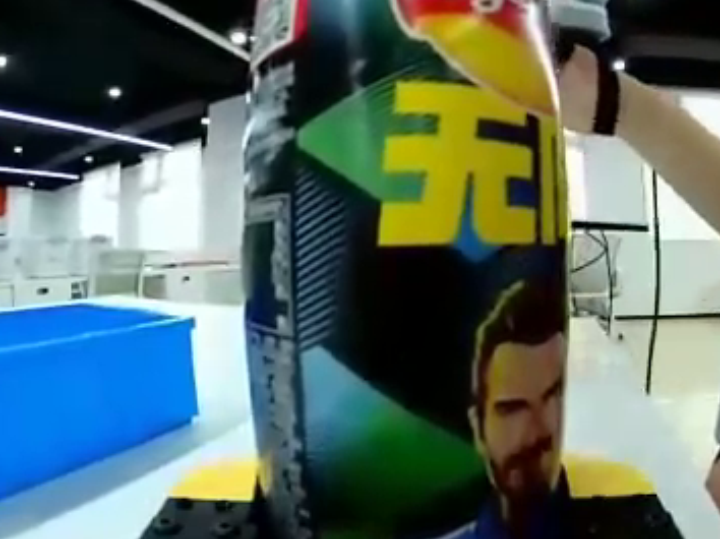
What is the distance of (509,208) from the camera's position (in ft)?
0.191

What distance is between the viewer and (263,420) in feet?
0.226

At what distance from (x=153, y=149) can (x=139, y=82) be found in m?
1.557

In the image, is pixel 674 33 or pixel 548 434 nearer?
pixel 548 434

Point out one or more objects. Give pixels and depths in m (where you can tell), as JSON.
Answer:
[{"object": "chip container", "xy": [407, 291], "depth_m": 0.056}, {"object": "blue box", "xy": [31, 397]}]

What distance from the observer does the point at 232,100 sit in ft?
14.901

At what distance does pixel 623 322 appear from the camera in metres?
3.833

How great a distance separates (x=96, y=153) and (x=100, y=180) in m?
0.407

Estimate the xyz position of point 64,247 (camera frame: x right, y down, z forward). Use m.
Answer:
(-1.802, -0.116, 2.149)

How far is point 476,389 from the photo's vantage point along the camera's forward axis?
0.188 feet

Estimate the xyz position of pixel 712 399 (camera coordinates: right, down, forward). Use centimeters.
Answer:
(193.3, 76.2, 171.7)

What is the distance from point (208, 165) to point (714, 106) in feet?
19.559

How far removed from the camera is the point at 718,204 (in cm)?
31.3

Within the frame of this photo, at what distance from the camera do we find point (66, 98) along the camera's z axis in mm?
3956

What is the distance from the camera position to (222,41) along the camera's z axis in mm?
3246

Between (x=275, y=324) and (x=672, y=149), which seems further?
(x=672, y=149)

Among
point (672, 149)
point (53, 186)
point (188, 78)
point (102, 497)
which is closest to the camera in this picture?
point (102, 497)

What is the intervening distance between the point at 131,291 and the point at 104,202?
3916mm
